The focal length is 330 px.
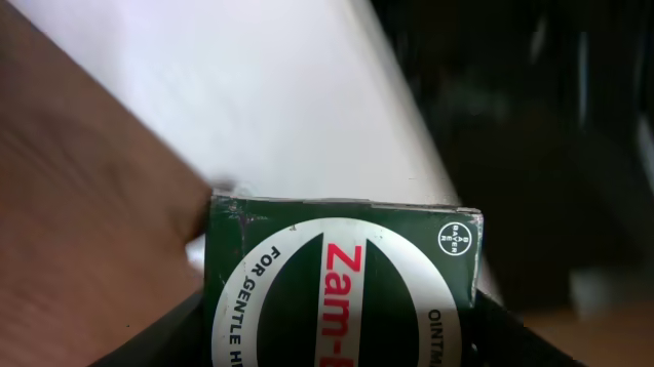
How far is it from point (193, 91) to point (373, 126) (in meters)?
0.266

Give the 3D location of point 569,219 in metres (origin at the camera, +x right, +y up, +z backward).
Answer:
(0.551, -0.083, -0.747)

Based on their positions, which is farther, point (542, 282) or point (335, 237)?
point (542, 282)

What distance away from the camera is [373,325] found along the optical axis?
0.071 metres

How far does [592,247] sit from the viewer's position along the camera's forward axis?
2.634ft

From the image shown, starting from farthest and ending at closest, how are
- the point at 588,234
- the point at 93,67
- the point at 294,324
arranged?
1. the point at 588,234
2. the point at 93,67
3. the point at 294,324

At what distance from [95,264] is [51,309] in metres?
0.062

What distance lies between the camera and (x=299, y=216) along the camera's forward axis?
0.233 feet

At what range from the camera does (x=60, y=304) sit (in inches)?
14.21

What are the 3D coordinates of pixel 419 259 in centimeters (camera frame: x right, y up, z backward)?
(2.0, -1.7, -7.2)

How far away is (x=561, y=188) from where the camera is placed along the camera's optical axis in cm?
68.9

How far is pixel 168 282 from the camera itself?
0.482 m

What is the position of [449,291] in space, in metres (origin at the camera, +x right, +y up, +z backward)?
(0.027, -0.024, -0.073)

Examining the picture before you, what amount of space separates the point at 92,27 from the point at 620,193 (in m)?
0.976

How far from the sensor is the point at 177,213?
1.743 feet

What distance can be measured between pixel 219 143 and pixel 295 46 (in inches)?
8.29

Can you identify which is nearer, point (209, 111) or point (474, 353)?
point (474, 353)

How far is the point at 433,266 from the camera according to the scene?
72 mm

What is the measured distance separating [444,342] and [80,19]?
0.528 metres

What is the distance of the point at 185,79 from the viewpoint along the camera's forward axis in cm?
46.2

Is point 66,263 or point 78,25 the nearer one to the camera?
point 66,263

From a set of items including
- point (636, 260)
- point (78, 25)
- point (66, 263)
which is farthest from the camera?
point (636, 260)

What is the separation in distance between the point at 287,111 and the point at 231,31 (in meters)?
0.130
